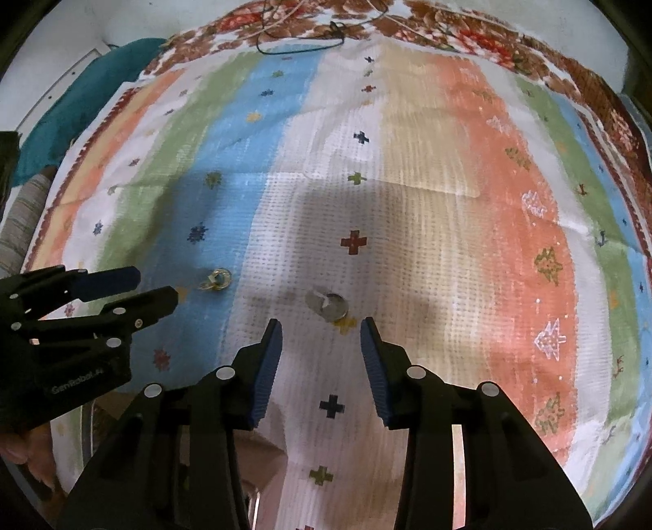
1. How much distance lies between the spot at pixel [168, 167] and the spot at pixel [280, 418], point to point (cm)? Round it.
29
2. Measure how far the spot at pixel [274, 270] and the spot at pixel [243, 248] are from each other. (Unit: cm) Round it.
3
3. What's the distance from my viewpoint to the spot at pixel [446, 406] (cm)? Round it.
6
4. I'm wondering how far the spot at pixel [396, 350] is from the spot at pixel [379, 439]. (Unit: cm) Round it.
9
